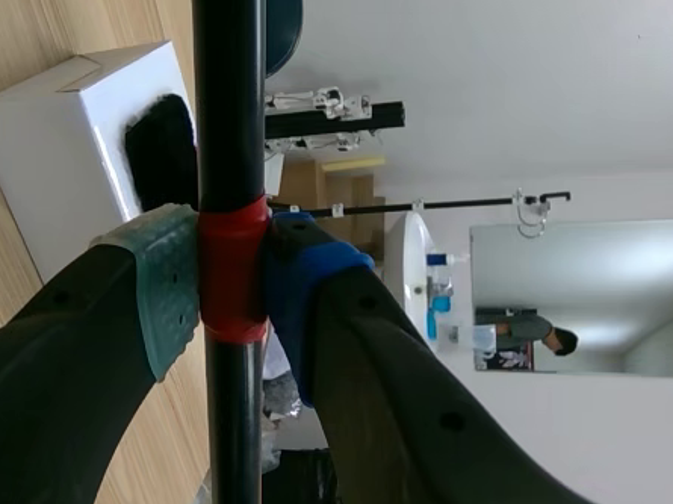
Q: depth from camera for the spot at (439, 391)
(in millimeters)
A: 73 millimeters.
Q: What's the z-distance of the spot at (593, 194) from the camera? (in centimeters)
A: 264.7 centimeters.
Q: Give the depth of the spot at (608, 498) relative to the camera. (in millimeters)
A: 2445 millimeters.
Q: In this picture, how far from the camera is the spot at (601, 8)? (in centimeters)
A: 170.5 centimeters.
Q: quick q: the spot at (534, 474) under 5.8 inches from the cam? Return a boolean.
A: True
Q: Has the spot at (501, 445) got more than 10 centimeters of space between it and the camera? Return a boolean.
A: False
